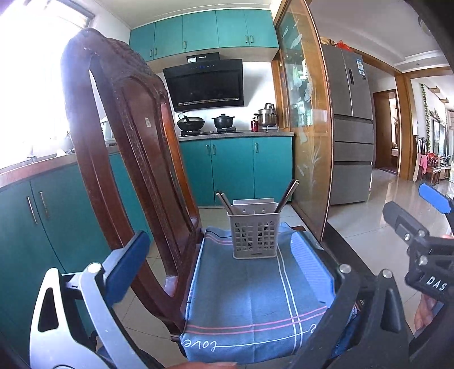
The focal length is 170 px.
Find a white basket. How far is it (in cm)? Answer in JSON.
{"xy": [254, 230], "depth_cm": 43.4}
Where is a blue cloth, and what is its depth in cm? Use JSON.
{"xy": [251, 310], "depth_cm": 28.8}
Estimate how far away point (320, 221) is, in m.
1.10
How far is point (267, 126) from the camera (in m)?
1.91
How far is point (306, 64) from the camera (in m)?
0.99
